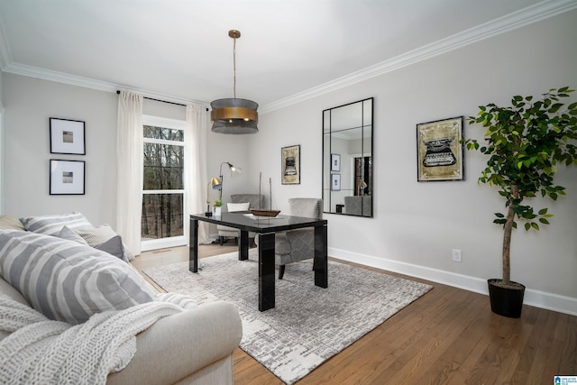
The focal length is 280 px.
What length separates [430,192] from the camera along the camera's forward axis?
3.19 meters

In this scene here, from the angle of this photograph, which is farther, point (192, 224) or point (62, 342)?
point (192, 224)

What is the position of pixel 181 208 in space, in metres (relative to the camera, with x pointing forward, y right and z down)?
(5.08, -1.92, 0.29)

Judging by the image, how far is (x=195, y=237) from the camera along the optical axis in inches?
136

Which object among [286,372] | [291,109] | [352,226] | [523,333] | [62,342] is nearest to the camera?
[62,342]

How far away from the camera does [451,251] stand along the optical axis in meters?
3.04

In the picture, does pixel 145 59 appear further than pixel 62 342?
Yes

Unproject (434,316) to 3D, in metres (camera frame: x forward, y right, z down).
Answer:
(2.33, 1.20, 1.03)

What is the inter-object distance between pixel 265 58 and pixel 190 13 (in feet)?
3.45

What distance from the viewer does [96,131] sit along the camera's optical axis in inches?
163

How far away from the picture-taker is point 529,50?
8.39 feet

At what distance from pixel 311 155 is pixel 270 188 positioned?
1240 mm

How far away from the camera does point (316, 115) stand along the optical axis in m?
4.48

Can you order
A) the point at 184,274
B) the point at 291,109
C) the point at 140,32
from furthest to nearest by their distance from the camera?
the point at 291,109 → the point at 184,274 → the point at 140,32

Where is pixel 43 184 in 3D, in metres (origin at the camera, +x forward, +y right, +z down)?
(3.75, -3.25, -0.11)

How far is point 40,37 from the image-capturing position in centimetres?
292

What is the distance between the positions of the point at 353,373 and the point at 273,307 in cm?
98

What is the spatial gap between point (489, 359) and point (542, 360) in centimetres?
31

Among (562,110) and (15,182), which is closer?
(562,110)

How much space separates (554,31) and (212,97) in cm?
436

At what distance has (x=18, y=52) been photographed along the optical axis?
3.24m

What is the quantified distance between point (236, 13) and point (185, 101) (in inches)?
110

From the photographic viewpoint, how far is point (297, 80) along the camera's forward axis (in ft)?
13.5
